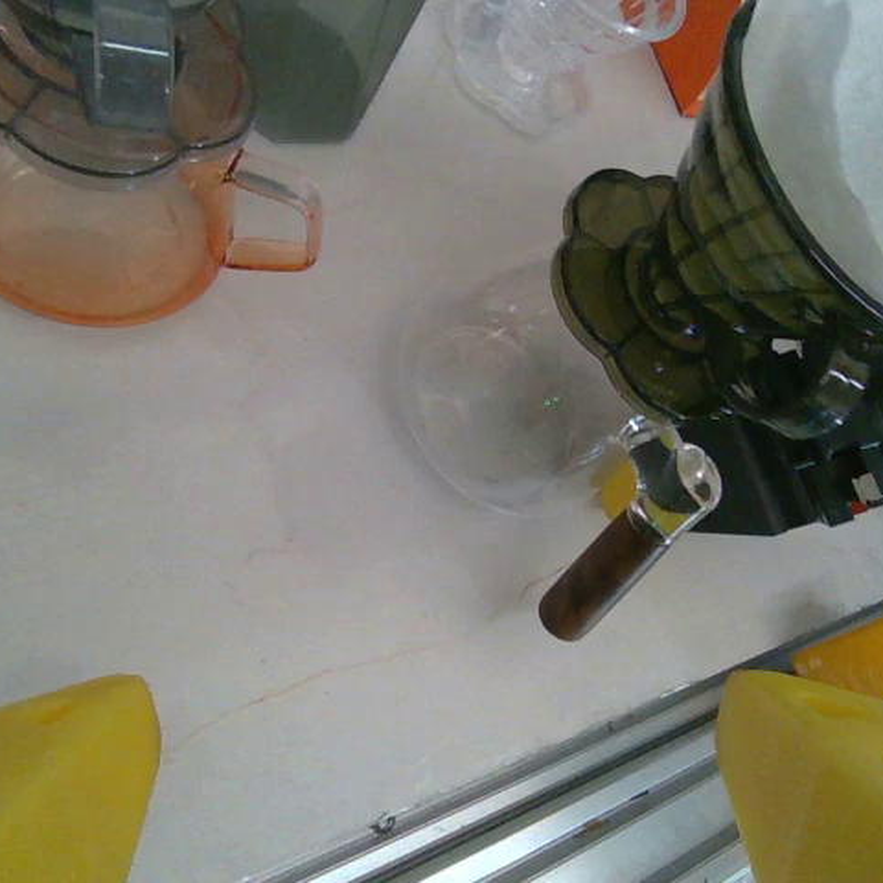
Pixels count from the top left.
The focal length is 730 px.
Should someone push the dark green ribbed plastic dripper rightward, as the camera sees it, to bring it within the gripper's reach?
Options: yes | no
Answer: no
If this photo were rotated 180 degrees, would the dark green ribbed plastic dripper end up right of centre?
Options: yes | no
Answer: no
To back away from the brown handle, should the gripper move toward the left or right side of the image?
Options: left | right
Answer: left
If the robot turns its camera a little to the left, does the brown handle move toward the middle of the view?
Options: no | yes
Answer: no
